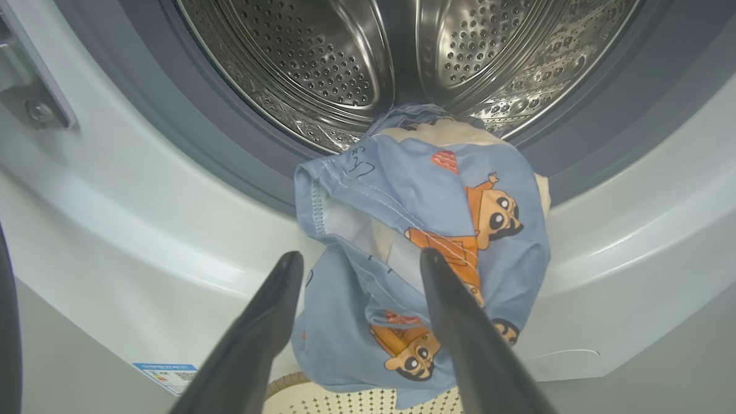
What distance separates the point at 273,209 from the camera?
192mm

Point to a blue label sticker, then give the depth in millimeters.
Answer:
(167,373), 314 millimeters

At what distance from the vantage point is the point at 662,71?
0.152 meters

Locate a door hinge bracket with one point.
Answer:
[19,93]

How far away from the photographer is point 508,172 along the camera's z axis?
0.167m

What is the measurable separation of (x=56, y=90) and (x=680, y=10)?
0.316 meters

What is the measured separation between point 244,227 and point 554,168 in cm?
20.1

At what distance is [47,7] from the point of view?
11.0 cm

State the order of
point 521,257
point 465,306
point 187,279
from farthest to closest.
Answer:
point 187,279, point 521,257, point 465,306

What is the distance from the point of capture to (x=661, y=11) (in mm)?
156

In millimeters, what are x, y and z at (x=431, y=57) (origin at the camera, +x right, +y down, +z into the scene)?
(91, -217, 430)

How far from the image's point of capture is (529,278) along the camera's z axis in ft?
0.459

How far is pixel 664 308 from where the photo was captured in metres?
0.264

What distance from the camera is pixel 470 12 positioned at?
0.405 meters

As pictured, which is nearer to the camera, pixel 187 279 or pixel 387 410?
pixel 187 279

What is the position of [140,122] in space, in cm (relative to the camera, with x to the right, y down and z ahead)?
(-11.4, -4.2, 14.7)

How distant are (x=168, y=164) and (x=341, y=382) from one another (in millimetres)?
164

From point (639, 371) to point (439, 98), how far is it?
486mm

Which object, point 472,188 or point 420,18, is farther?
point 420,18

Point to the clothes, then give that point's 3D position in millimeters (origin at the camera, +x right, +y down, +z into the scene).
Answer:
[432, 198], at (32, -4, 150)
